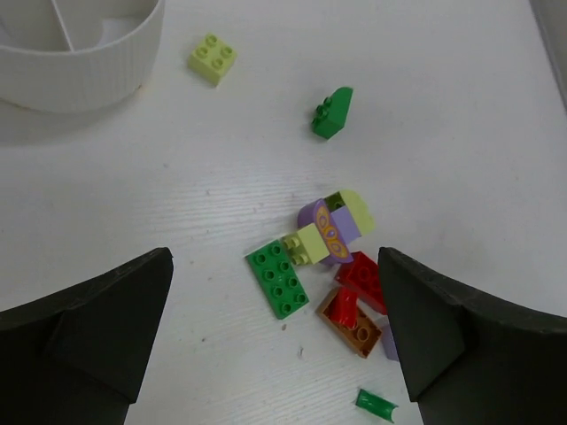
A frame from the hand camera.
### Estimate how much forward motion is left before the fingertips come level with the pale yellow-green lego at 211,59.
about 223 millimeters

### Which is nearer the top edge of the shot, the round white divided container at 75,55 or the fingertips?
the round white divided container at 75,55

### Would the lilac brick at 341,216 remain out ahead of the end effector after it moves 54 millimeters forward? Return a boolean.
true

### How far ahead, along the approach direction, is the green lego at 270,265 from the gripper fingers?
about 77 millimeters

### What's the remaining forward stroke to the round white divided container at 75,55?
about 111 millimeters

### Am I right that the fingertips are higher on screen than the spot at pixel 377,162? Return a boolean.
false

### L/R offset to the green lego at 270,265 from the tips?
7 millimeters left

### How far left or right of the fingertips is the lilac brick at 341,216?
57 millimeters right

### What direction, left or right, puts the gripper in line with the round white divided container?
left

